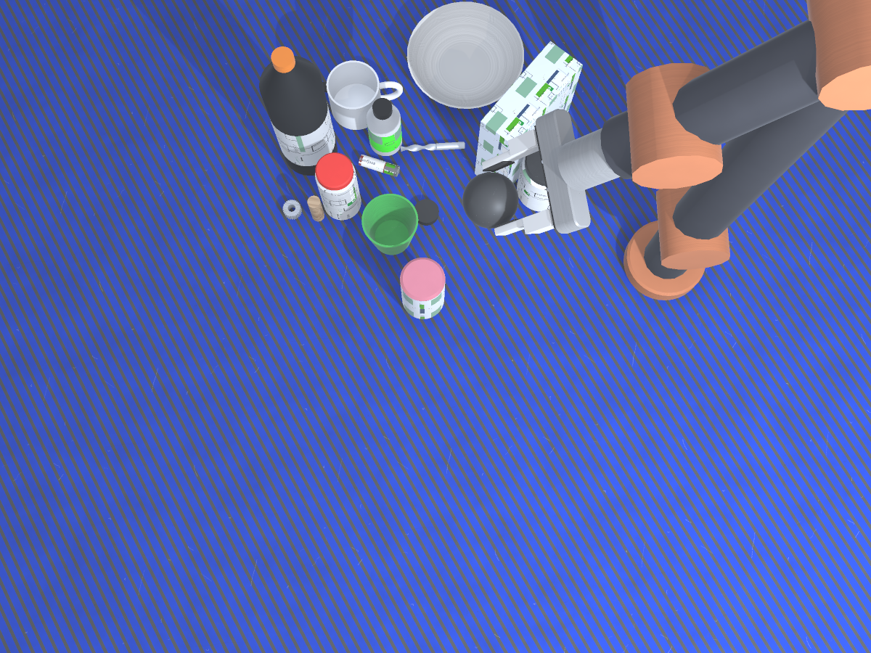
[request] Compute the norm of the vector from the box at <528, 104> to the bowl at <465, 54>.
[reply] 0.28 meters
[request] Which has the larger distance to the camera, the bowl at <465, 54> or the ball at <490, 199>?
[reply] the bowl
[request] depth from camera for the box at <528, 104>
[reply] 1.40 meters
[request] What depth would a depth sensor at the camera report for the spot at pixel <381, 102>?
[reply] 1.49 meters
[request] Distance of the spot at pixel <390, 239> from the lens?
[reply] 1.57 meters
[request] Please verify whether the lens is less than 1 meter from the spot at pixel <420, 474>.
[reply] nope
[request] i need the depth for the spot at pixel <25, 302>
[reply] 1.54 meters
